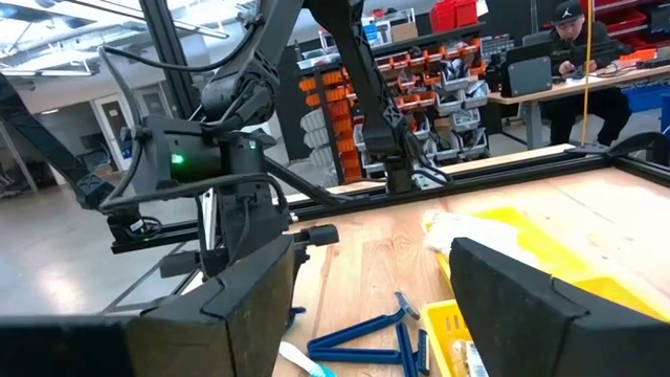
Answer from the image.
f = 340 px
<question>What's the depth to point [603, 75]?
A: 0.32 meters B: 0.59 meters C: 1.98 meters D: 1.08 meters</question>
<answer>C</answer>
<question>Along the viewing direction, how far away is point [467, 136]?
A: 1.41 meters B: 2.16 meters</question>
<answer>B</answer>
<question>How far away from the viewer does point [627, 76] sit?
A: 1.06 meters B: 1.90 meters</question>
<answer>B</answer>
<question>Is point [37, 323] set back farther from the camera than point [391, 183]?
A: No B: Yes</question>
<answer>A</answer>
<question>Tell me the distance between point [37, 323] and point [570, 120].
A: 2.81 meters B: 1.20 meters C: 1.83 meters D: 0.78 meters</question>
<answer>A</answer>
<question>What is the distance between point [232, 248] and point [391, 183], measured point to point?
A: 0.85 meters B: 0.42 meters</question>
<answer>B</answer>
